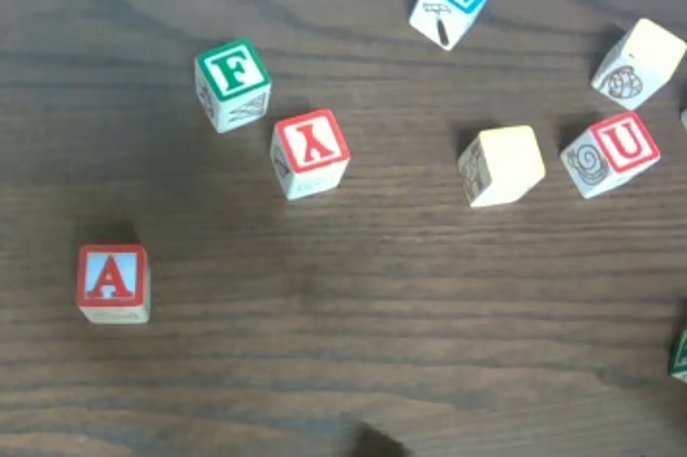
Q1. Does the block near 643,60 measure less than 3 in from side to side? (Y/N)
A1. Y

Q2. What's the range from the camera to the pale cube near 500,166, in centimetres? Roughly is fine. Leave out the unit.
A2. 32

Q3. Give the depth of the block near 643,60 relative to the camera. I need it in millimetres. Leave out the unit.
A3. 341

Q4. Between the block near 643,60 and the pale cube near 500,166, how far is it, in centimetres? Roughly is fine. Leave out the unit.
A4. 11

